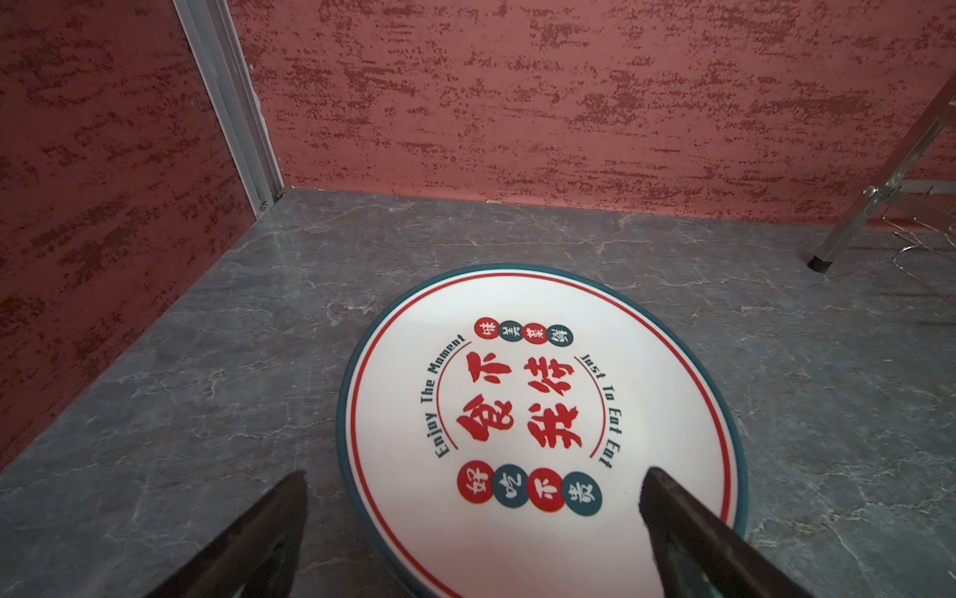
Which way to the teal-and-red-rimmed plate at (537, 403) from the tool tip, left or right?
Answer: right
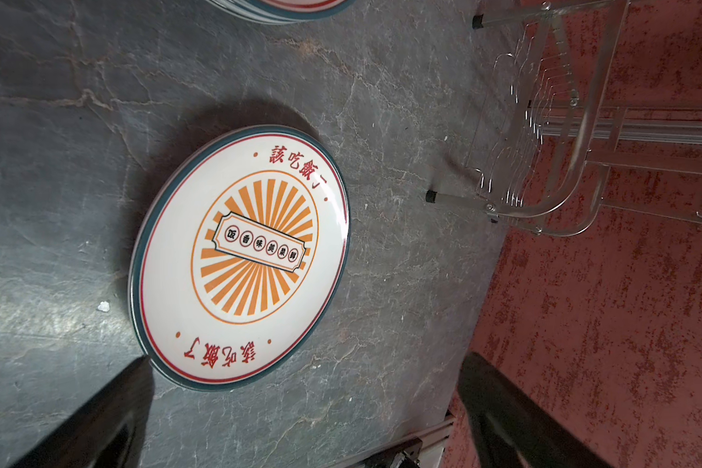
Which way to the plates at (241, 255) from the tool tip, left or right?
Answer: left
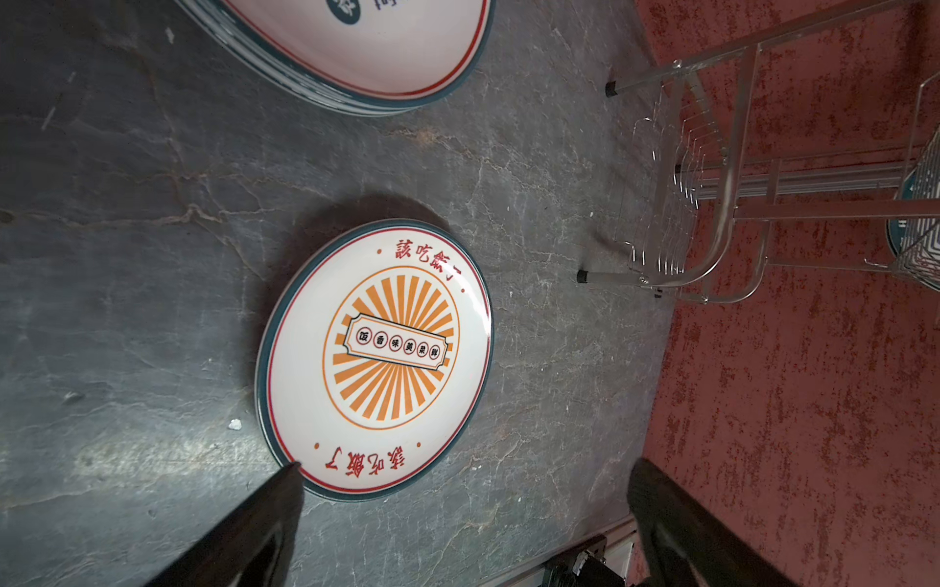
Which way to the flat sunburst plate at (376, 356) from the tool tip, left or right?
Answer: left
